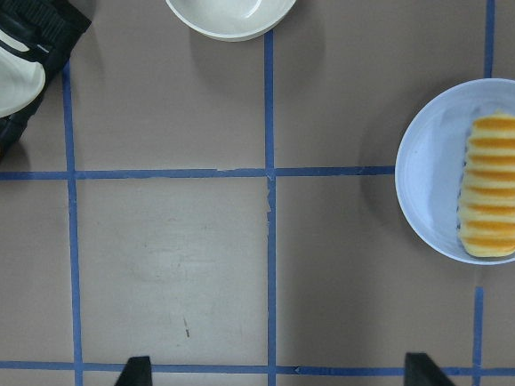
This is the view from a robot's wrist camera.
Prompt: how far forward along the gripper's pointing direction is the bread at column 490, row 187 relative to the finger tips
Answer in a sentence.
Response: The along-axis distance from the fingertips to the bread at column 490, row 187 works out to 11.2 inches.

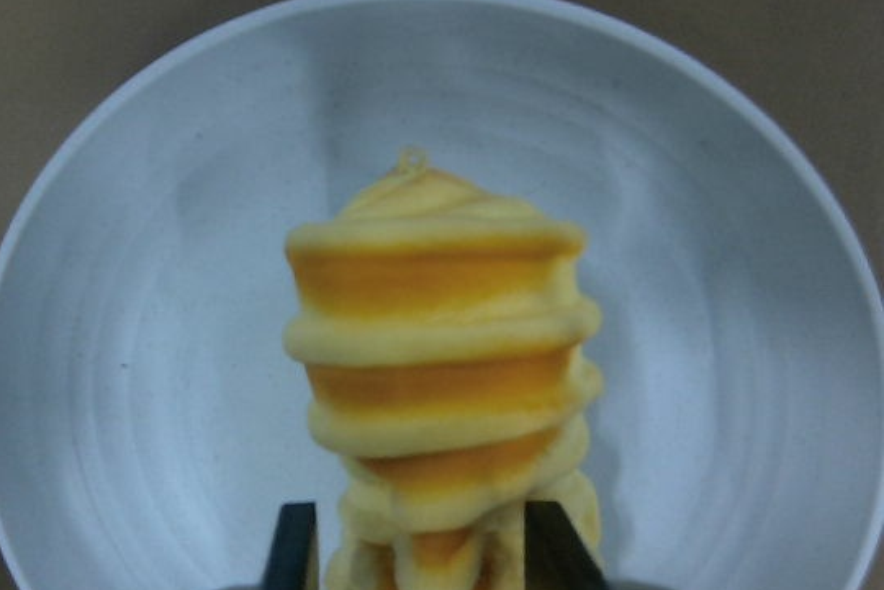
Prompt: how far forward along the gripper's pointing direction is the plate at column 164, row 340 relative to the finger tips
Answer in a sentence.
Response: The along-axis distance from the fingertips to the plate at column 164, row 340 works out to 1.3 inches.

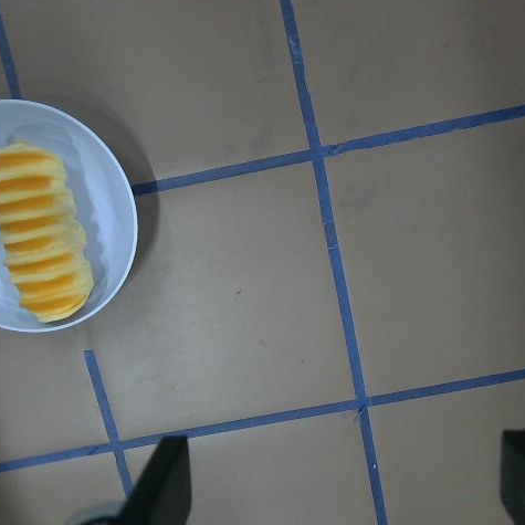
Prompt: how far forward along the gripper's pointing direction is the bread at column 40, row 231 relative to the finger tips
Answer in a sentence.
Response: The along-axis distance from the fingertips to the bread at column 40, row 231 works out to 10.7 inches.

